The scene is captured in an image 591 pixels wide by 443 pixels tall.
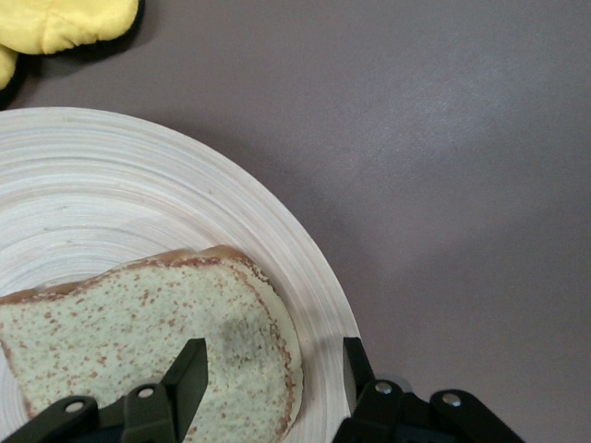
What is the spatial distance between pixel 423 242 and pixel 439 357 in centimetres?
7.0

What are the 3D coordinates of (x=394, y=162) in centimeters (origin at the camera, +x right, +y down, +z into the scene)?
(5.8, -3.6, 21.3)

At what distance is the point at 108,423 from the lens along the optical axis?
0.10 m

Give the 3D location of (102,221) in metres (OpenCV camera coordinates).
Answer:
(-0.103, -0.001, 0.188)

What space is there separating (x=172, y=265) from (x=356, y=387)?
10.4cm

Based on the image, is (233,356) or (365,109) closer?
(233,356)

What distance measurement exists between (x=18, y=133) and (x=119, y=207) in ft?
0.18

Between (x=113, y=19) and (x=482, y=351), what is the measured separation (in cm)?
28.4

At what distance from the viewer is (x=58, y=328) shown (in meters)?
0.18

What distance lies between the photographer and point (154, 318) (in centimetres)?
17.4

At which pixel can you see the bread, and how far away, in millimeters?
(138,331), 175 millimeters

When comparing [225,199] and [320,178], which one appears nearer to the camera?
[225,199]

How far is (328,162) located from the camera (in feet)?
0.70

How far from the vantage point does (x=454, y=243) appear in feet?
0.70

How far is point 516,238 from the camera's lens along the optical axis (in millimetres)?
213

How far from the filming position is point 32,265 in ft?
0.63

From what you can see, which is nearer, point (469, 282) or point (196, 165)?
point (196, 165)

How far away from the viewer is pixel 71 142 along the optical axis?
0.17 m
